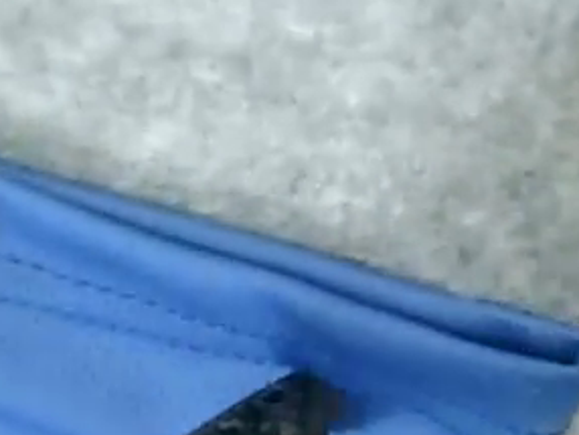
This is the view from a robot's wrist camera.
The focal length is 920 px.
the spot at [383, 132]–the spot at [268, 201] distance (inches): 0.6
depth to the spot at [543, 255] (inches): 4.1
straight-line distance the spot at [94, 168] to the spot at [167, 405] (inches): 1.4
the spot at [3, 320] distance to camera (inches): 4.7
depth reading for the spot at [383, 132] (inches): 3.9
